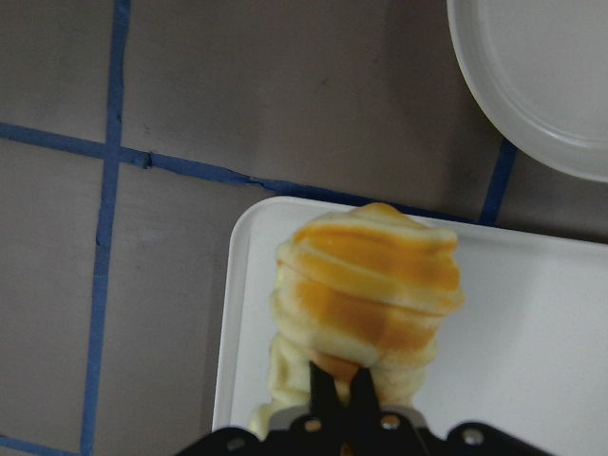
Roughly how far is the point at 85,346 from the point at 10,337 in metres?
0.055

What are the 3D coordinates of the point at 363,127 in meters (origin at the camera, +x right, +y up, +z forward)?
(0.033, 0.058, 0.257)

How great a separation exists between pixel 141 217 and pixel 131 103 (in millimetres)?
70

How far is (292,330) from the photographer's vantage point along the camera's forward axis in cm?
14.5

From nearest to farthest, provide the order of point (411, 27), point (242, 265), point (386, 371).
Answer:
point (386, 371), point (411, 27), point (242, 265)

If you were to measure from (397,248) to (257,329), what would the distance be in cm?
16.7

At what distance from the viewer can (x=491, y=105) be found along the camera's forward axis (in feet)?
0.756

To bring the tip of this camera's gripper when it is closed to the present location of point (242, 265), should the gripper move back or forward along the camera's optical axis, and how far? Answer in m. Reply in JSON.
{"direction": "forward", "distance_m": 0.118}

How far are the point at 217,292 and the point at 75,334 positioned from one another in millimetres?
107

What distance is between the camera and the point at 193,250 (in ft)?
0.929

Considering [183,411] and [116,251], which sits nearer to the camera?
[116,251]

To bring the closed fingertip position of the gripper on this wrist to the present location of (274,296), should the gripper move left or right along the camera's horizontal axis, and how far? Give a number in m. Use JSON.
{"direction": "left", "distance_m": 0.023}

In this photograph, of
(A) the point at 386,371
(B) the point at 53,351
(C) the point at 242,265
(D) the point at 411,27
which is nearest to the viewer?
(A) the point at 386,371

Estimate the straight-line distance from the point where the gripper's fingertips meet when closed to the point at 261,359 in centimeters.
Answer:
14.3

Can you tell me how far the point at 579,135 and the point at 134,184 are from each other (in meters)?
0.262

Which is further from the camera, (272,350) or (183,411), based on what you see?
(183,411)

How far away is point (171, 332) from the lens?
29.8 centimetres

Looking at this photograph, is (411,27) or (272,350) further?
(411,27)

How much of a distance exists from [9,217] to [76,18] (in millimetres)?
134

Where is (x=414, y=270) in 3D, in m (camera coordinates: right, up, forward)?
(0.035, -0.014, 0.144)

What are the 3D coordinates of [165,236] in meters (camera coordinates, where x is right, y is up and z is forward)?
(-0.090, -0.005, 0.282)

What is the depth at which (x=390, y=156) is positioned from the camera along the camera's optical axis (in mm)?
259

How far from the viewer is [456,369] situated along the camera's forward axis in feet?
0.930

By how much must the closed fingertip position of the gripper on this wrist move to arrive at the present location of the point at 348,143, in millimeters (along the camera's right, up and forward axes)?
(13, 107, 100)

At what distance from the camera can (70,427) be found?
324 millimetres

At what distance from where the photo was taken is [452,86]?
248 millimetres

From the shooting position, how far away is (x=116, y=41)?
0.257m
